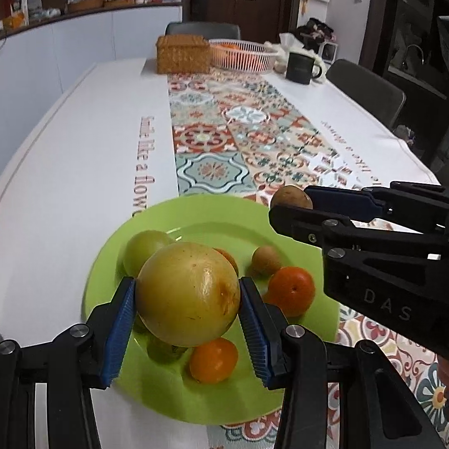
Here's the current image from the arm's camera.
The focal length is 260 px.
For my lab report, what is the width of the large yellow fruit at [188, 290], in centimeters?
4.4cm.
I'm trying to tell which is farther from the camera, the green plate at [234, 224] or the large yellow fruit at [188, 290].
The green plate.
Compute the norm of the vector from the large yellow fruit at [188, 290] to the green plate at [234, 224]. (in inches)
6.9in.
